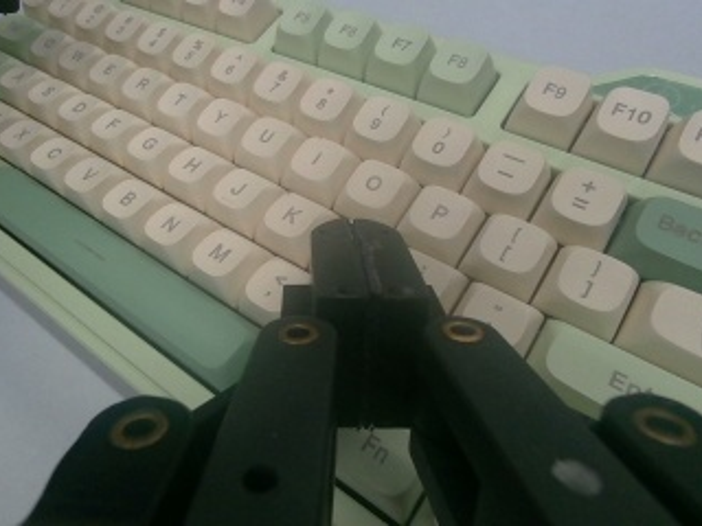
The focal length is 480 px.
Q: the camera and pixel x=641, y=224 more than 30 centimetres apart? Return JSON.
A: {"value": false}
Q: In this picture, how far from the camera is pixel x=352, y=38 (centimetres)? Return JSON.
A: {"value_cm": 15.0}
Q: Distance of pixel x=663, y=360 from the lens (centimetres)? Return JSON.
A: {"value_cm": 10.1}
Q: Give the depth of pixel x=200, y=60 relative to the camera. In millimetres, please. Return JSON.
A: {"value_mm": 157}
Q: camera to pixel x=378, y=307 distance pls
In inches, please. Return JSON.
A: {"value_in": 3.1}
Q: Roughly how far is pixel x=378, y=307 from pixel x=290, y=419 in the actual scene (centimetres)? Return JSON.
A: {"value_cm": 2.7}
